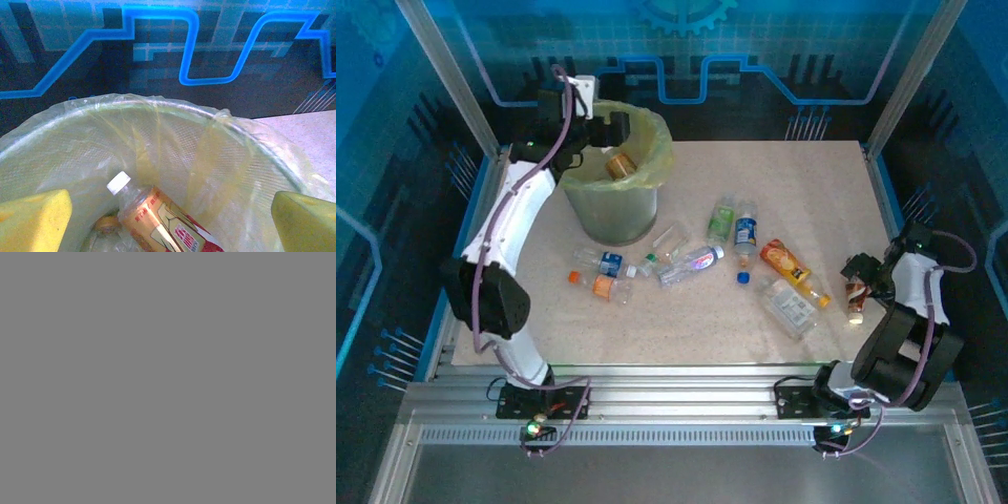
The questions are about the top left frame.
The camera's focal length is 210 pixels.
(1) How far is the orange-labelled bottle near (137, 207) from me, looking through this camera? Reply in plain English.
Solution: Its depth is about 9.7in.
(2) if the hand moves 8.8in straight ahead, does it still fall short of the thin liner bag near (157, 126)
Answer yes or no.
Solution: No
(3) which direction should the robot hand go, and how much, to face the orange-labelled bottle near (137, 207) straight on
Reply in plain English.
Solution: Just 1.6in to the left and 5.1in down.
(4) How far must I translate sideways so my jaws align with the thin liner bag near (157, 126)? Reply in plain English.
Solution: That's 0.5in to the left.
